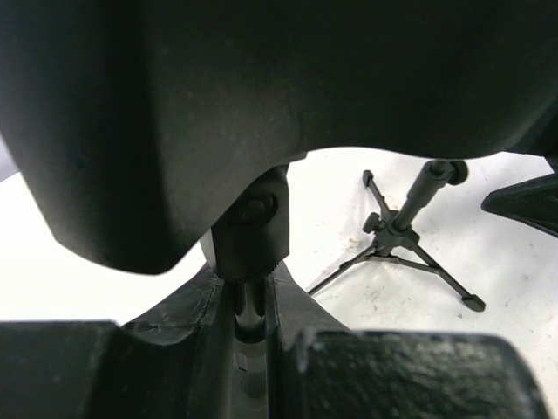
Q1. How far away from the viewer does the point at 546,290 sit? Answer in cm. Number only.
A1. 40.8

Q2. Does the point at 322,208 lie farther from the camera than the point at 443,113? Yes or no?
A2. Yes

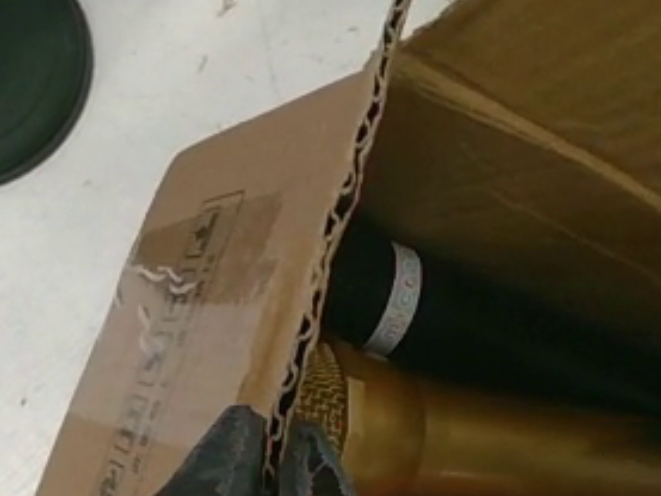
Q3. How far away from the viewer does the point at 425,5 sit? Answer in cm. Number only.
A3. 44.5

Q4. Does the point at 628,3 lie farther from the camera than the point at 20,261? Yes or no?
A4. No

